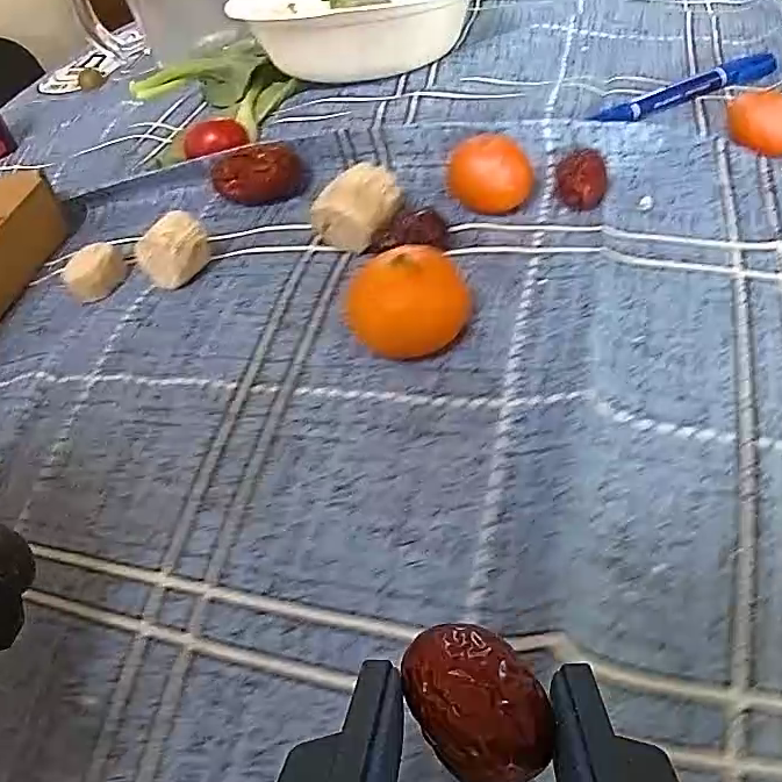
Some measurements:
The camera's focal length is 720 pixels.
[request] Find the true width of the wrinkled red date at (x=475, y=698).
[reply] roughly 0.020m
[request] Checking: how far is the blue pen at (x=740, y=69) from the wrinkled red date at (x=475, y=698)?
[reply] roughly 0.338m
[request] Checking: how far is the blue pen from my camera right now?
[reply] roughly 0.295m
